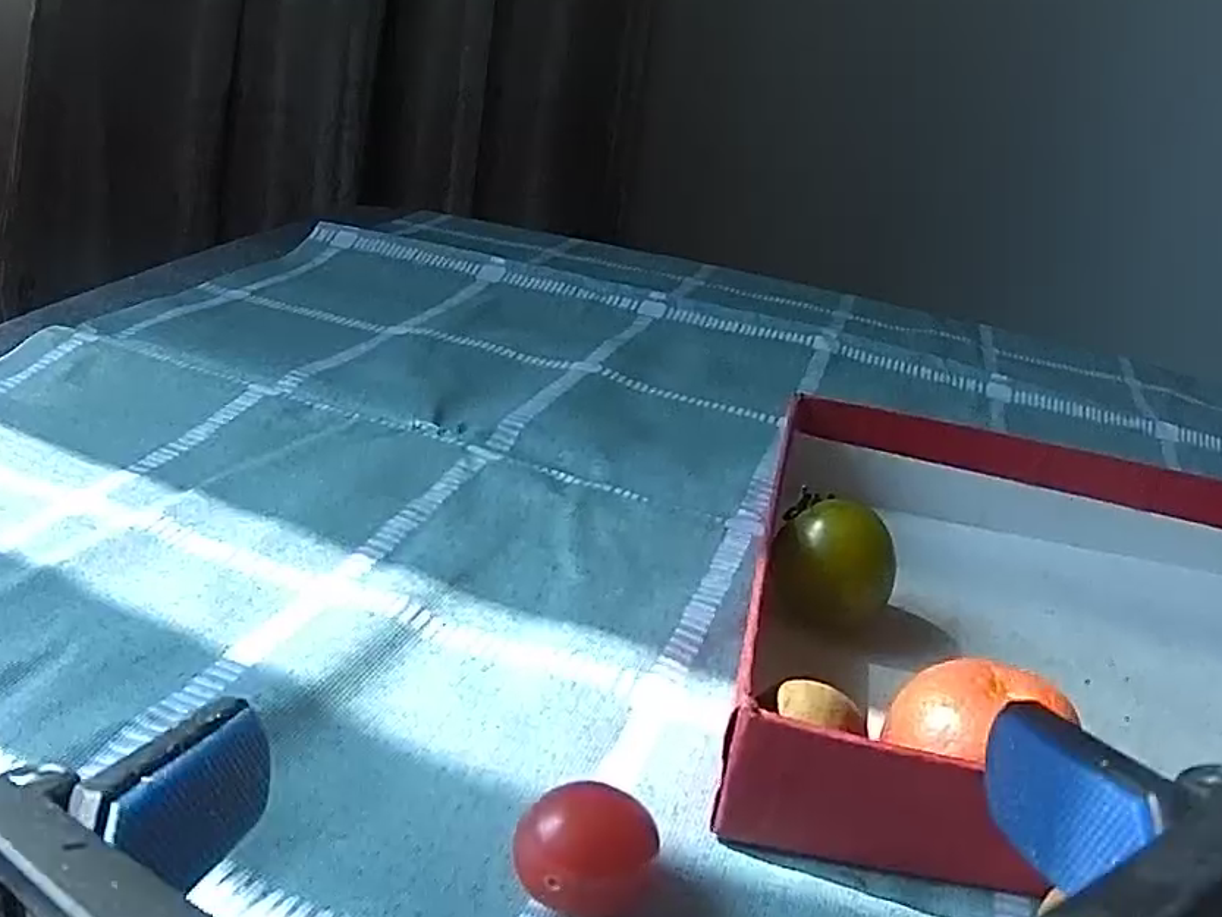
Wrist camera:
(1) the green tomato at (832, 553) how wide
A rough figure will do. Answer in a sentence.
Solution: Side to side, the width of the green tomato at (832, 553) is about 0.03m.
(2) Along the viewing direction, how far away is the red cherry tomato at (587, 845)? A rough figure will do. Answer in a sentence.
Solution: The red cherry tomato at (587, 845) sits 0.18m from the camera.
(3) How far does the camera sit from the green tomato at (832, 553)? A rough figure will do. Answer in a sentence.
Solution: Seen from the camera, the green tomato at (832, 553) lies at a depth of 0.28m.
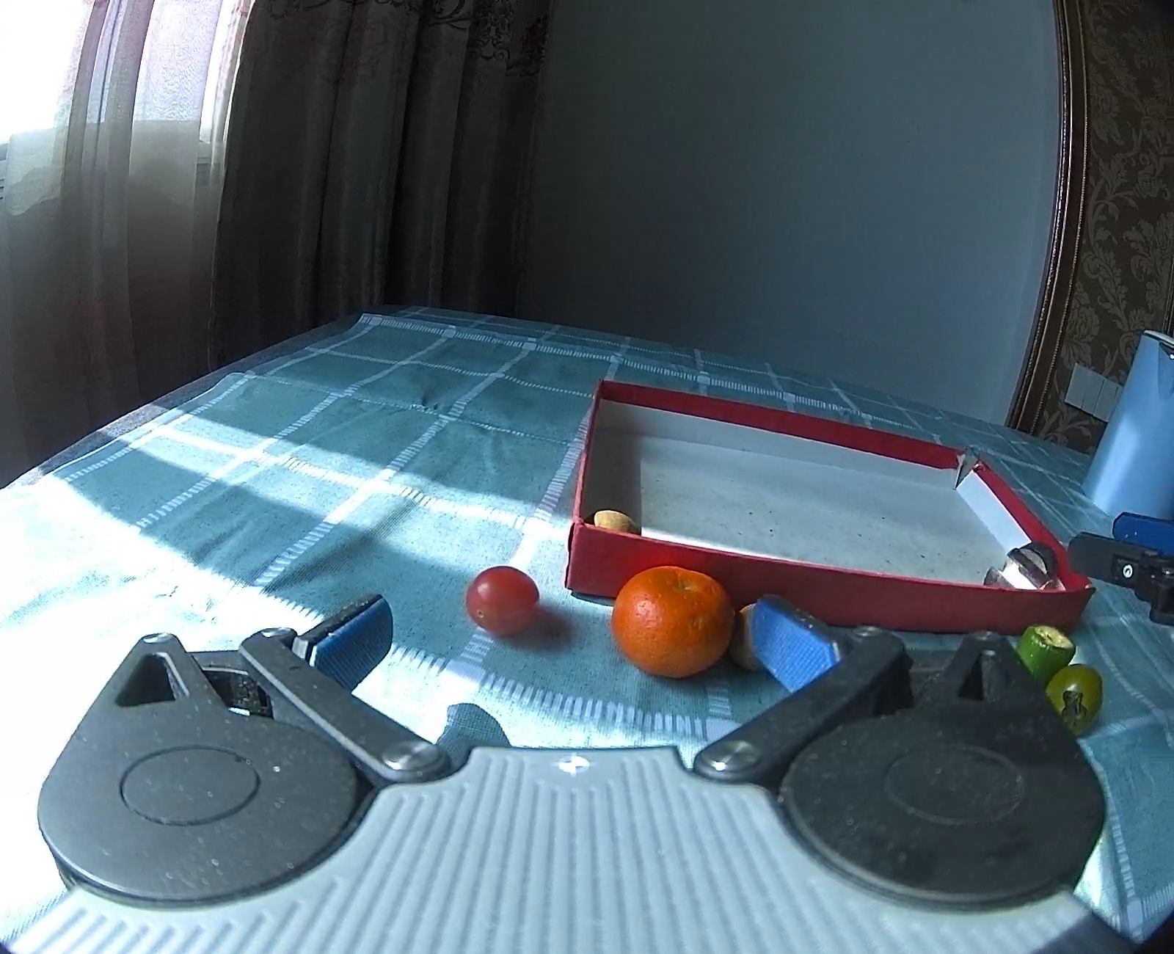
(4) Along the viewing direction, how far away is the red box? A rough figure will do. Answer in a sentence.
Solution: The red box sits 0.31m from the camera.
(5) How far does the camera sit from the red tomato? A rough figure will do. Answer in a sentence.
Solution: Seen from the camera, the red tomato lies at a depth of 0.19m.
